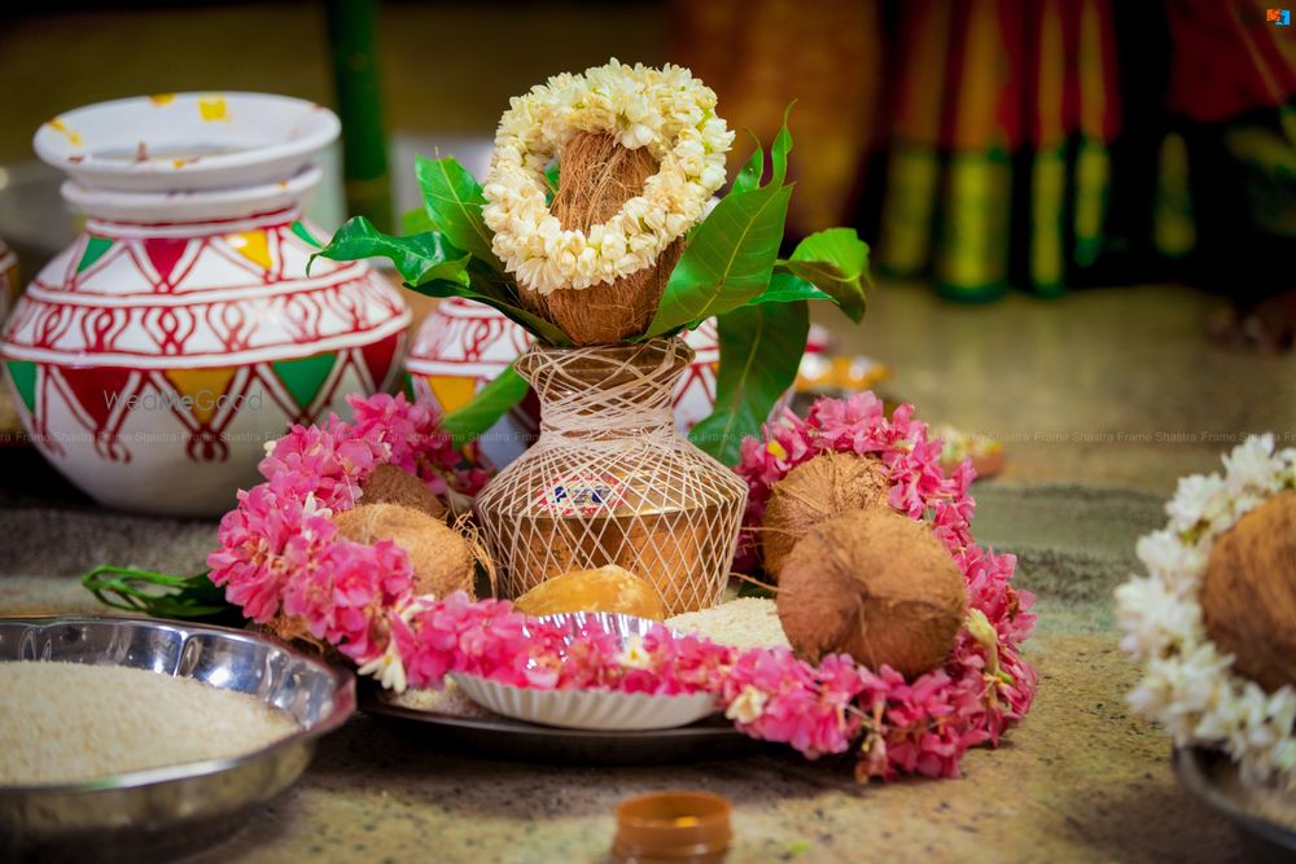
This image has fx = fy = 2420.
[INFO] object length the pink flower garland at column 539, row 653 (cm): 45
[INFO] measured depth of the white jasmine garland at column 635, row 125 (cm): 140
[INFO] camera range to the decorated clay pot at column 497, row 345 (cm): 172
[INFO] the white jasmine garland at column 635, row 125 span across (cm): 16
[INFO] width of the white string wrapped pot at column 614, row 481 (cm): 18
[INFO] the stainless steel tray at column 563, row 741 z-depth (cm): 131
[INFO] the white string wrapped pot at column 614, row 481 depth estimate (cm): 143
